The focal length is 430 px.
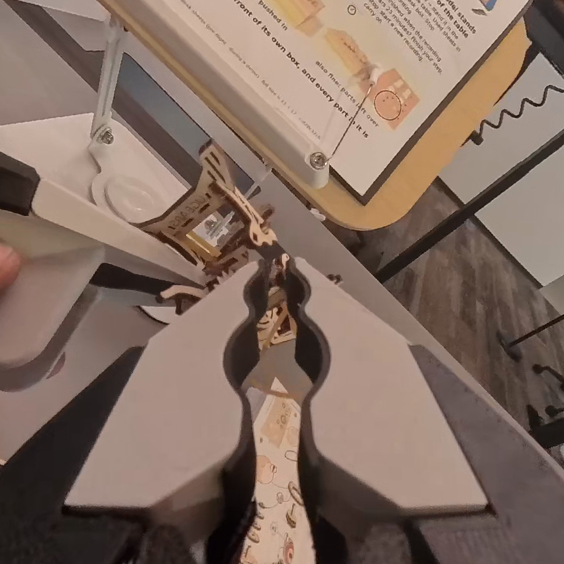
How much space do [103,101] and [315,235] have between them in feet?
1.08

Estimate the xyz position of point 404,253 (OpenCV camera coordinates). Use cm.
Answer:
(59.9, -12.6, 212.7)

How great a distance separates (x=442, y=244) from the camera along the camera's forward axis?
11.240 feet

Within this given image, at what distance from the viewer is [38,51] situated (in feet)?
1.55

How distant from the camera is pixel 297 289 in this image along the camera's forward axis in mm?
123

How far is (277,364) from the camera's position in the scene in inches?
16.42

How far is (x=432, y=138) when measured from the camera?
338mm

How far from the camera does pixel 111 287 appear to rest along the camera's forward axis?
172 millimetres

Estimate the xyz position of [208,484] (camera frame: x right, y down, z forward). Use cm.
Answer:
(-1.1, 3.2, 6.5)

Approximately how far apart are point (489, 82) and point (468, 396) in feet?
1.14

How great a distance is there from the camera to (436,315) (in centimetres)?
254.0

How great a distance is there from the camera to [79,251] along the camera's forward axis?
0.14 meters

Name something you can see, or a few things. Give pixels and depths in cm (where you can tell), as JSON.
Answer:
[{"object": "model", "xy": [204, 222]}, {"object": "white stand", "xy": [110, 78], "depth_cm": 36.5}]
